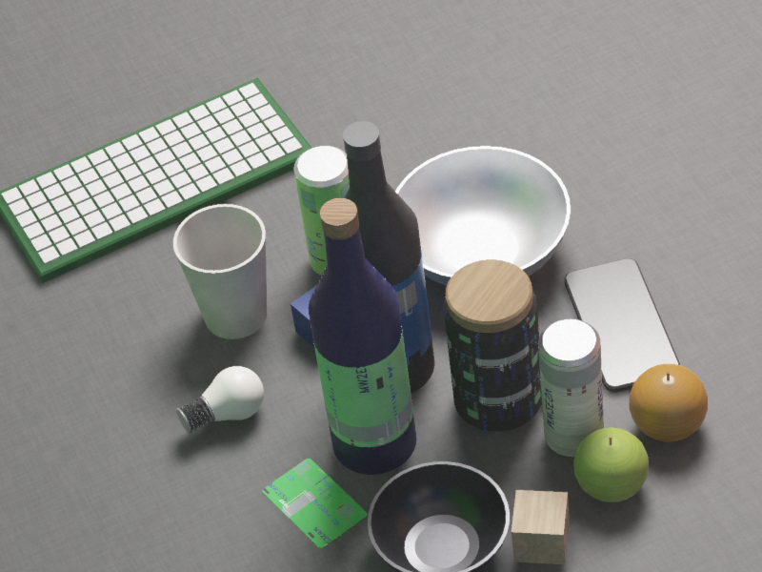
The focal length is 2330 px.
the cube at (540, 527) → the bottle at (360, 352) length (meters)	0.21
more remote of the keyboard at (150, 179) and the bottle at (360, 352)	keyboard
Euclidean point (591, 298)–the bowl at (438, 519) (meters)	0.28
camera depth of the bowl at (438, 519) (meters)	2.03
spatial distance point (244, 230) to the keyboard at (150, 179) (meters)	0.19
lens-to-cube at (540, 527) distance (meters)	1.96
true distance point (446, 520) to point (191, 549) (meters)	0.22
